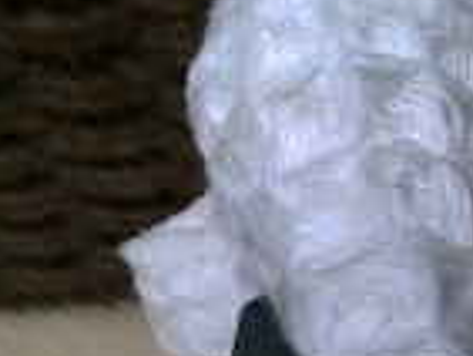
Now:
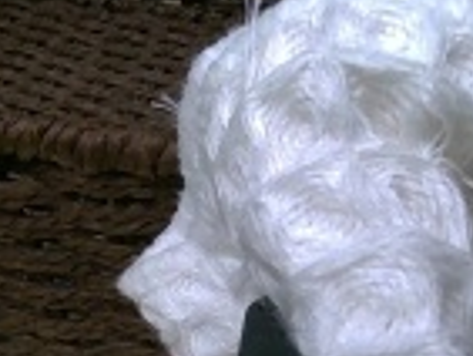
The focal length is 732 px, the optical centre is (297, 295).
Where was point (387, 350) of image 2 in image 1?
moved
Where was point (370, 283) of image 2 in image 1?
moved
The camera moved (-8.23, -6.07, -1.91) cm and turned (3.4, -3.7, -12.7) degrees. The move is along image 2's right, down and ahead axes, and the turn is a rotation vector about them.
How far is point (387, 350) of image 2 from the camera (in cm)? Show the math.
In image 1: it moved, so can't triangulate
Estimated depth ≈ 7.6 cm
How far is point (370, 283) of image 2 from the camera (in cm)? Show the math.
In image 1: it moved, so can't triangulate
Estimated depth ≈ 7.9 cm
